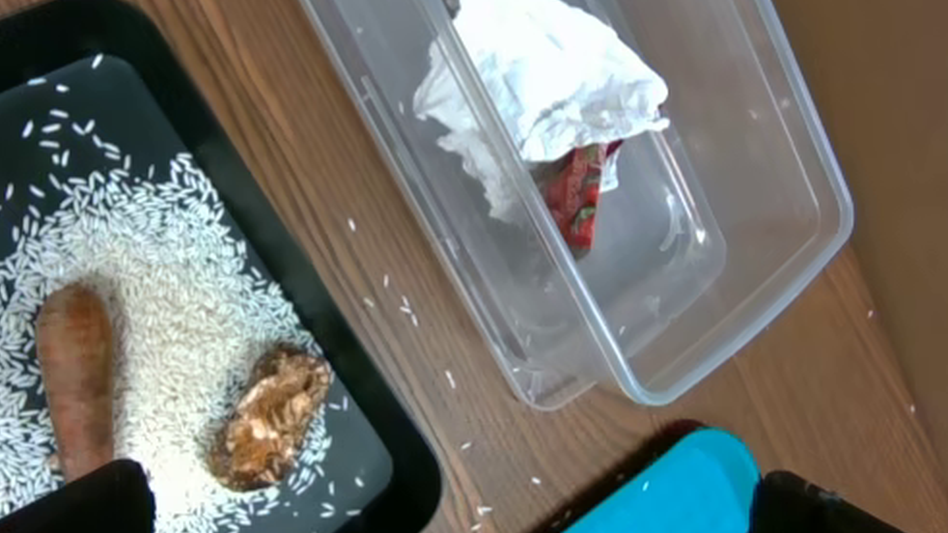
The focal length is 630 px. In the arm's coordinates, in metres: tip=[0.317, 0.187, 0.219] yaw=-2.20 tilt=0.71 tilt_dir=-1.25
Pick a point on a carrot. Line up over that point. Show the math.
Carrot: pixel (72, 327)
Going straight down, the gripper lands at: (244, 389)
Gap right in the image ≈ -0.067 m
Gap up in the image ≈ 0.026 m
Image right, in the arm's axes = (cos(yaw), sin(yaw)) = (cos(-2.20), sin(-2.20)) = (-0.589, -0.808)
Image up, in the arm's axes = (-sin(yaw), cos(yaw)) = (0.808, -0.589)
Move = gap right × image right + gap up × image up = -0.067 × (-0.589, -0.808) + 0.026 × (0.808, -0.589) = (0.060, 0.039) m
Target = tip + move = (0.317, 0.187) + (0.060, 0.039) = (0.377, 0.226) m
Length of the move = √(0.060² + 0.039²) = 0.072 m
Lined up before the move (within 0.02 m)? 0.072 ≥ 0.02, so no
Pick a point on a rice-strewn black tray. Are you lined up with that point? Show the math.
Rice-strewn black tray: pixel (80, 41)
Going straight down, the gripper lands at: (244, 389)
Gap right in the image ≈ -0.074 m
Gap up in the image ≈ 0.149 m
Image right, in the arm's axes = (cos(yaw), sin(yaw)) = (cos(-2.20), sin(-2.20)) = (-0.589, -0.808)
Image up, in the arm's axes = (-sin(yaw), cos(yaw)) = (0.808, -0.589)
Move = gap right × image right + gap up × image up = -0.074 × (-0.589, -0.808) + 0.149 × (0.808, -0.589) = (0.164, -0.028) m
Target = tip + move = (0.317, 0.187) + (0.164, -0.028) = (0.481, 0.159) m
Length of the move = √(0.164² + (-0.028)²) = 0.166 m
Lined up (within 0.02 m)? 0.166 ≥ 0.02, so no
